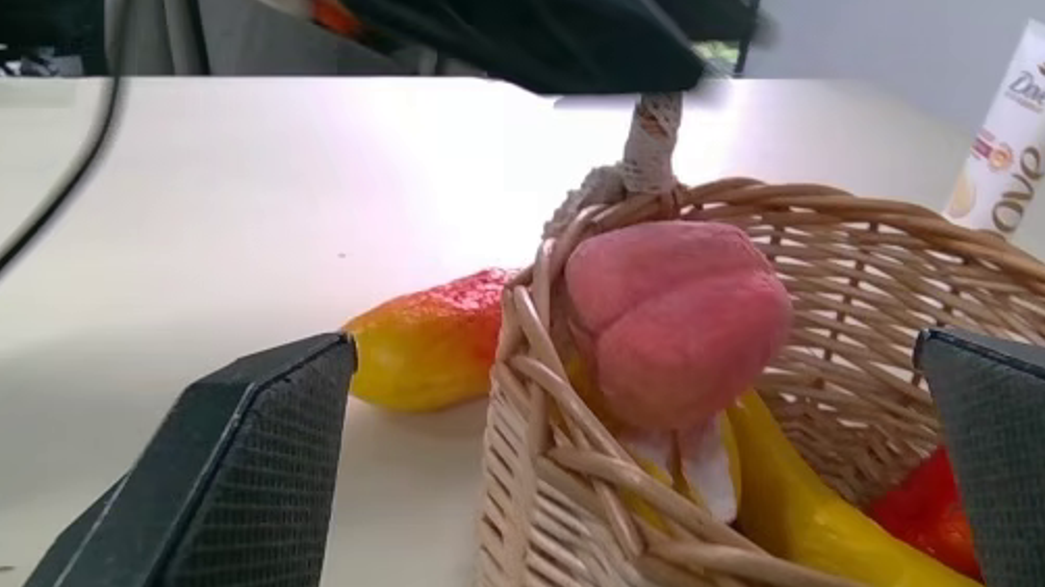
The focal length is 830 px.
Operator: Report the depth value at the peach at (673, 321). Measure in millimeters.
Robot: 233
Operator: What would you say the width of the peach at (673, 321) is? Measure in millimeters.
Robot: 65
